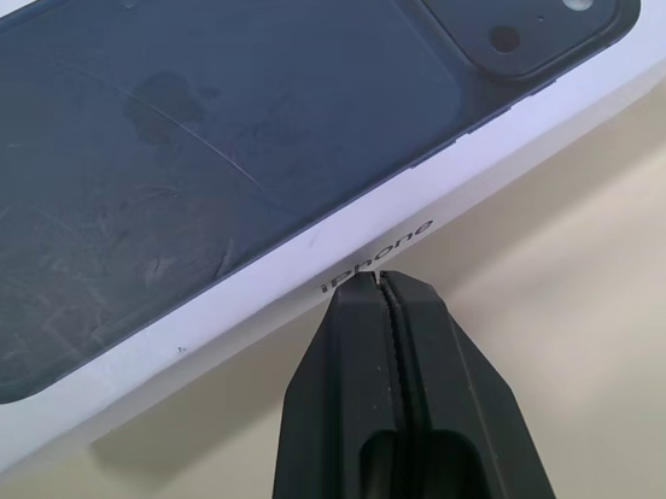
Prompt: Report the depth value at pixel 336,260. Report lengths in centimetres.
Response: The camera is 8.3 centimetres from pixel 336,260.

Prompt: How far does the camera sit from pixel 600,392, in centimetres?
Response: About 11.4 centimetres from the camera.

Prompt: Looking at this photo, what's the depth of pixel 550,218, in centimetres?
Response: I'd estimate 12.6 centimetres.

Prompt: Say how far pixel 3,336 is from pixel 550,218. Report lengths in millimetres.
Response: approx 125 millimetres

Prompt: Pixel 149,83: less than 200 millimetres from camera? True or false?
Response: true

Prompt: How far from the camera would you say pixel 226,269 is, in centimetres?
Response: Roughly 8.3 centimetres.

